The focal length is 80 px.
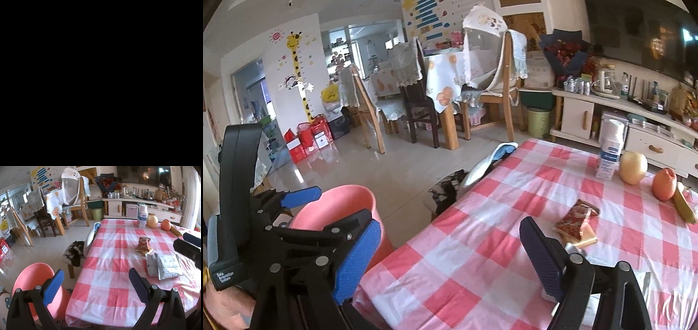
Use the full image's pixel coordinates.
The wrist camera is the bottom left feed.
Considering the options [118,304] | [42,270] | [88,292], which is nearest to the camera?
[118,304]

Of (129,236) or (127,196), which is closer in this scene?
(129,236)

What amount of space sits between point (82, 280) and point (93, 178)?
1784 millimetres

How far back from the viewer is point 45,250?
113.8 cm

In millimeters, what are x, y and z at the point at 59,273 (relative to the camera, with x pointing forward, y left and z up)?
(95, 53, -33)

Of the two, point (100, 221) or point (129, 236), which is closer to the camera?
point (129, 236)

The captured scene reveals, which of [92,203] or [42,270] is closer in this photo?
[42,270]

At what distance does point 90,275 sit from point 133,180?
1748mm

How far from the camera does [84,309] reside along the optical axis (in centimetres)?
17.6

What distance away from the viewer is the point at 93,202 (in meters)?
1.413

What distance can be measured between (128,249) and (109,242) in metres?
0.093

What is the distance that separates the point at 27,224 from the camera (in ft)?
3.398

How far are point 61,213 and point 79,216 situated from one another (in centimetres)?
62.0

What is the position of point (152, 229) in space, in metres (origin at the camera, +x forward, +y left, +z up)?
(0.435, -0.322, 0.113)

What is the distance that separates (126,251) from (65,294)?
0.286 metres

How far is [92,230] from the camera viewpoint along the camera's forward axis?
0.429 metres

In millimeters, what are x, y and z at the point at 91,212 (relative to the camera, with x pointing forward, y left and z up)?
(1618, 184, 736)

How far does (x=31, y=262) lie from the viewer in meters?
0.975

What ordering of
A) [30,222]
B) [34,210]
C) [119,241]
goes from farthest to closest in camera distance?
[30,222], [34,210], [119,241]

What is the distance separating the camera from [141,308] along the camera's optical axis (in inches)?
6.27

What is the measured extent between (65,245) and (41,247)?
54.1 cm

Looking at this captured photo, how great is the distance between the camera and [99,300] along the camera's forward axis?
0.643ft

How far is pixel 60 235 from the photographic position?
1386mm
